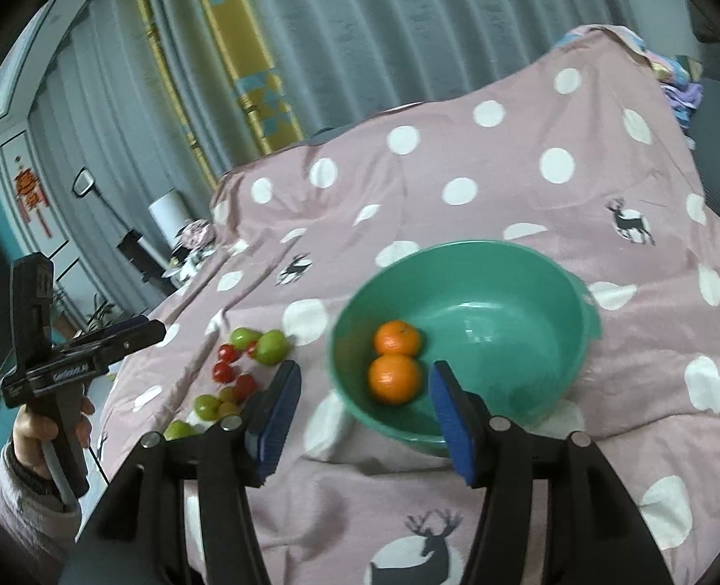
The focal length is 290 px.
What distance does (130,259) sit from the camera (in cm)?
117.3

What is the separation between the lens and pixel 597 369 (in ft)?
0.62

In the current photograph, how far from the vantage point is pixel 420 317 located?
30.9 centimetres

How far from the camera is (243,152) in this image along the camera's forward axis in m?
1.05

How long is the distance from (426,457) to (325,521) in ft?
0.30

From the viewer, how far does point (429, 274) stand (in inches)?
11.65

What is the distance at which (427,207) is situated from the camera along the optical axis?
522 mm

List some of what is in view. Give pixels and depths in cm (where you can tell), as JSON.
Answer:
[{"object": "pink cloth", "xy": [539, 521]}, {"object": "white roll", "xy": [167, 212], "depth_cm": 109.6}, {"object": "green bowl", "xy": [507, 326], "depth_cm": 26.0}]

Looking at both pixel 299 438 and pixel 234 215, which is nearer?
pixel 299 438

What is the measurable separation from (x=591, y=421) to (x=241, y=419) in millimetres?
243

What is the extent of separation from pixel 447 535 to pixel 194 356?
1.311ft

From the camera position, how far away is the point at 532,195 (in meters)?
0.42

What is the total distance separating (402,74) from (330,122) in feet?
1.05

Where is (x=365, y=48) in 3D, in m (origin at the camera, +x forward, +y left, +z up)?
(0.733, -0.012, 0.838)

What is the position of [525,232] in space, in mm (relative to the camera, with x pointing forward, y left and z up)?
(373, -245, 90)

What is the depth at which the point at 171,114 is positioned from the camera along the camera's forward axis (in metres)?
0.97

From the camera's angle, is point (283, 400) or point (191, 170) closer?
point (283, 400)

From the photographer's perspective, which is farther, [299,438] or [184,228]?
[184,228]
